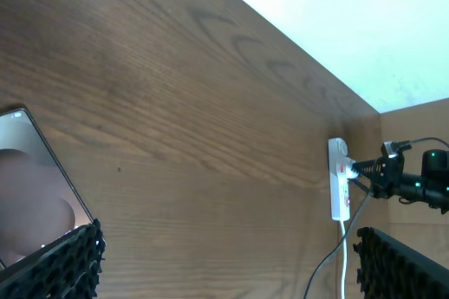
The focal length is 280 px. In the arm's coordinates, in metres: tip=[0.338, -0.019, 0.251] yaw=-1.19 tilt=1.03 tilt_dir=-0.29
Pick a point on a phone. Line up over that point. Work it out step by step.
Phone: at (22, 207)
Going straight down, the gripper lands at: (42, 228)
Error right in the picture: about -0.019 m
Error up in the picture: about 0.017 m
Picture right, in the arm's axes = (cos(yaw), sin(yaw)) = (cos(-1.19), sin(-1.19)) = (0.372, -0.928)
Picture up, in the arm's axes = (-sin(yaw), cos(yaw)) = (0.928, 0.372)
Move = error right * picture right + error up * picture up = -0.019 * (0.372, -0.928) + 0.017 * (0.928, 0.372) = (0.009, 0.024) m
New position = tip + move = (0.338, -0.019) + (0.009, 0.024) = (0.347, 0.005) m
Length of the move = sqrt(0.009^2 + 0.024^2) = 0.026 m
Lined up before moving (within 0.02 m)? 0.026 >= 0.02, so no
